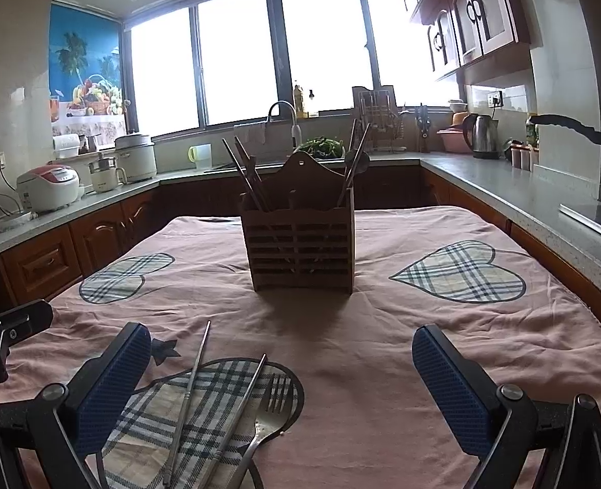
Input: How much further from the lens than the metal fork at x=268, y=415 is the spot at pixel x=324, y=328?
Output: 11.3 centimeters
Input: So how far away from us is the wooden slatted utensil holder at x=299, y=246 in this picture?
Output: 41.4 centimeters
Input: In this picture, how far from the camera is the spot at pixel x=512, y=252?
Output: 44.5 centimeters
